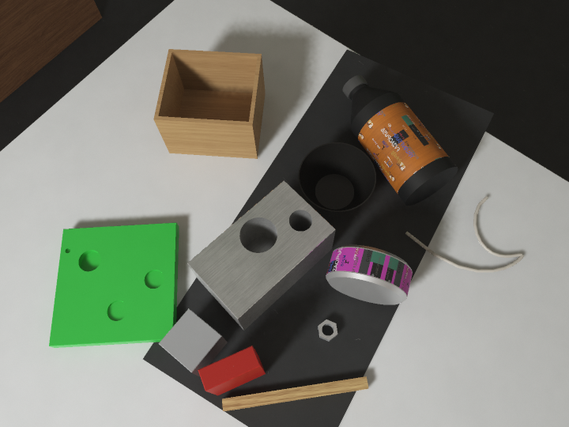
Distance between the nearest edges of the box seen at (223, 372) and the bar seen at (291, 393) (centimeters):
0.5 cm
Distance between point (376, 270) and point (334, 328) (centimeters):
9.3 cm
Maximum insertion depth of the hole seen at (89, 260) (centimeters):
0.8 cm
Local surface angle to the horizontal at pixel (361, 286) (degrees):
90°
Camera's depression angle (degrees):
67°
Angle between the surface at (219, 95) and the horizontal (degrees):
2°
